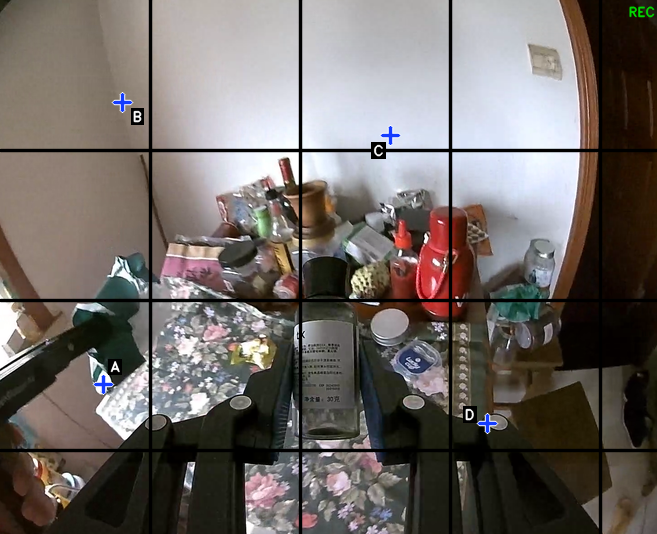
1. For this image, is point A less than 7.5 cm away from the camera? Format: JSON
{"estimate": false}
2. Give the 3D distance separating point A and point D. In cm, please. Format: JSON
{"estimate_cm": 24.9}
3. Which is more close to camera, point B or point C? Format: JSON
{"estimate": "point C"}
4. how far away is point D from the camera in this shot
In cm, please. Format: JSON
{"estimate_cm": 6.1}
